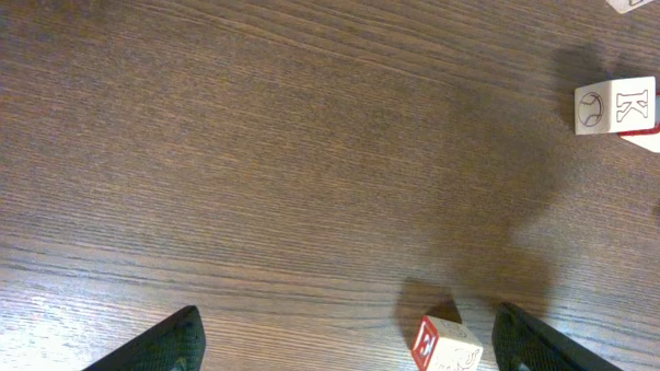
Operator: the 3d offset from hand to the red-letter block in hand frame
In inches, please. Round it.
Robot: right 2, down 4 and forward 3
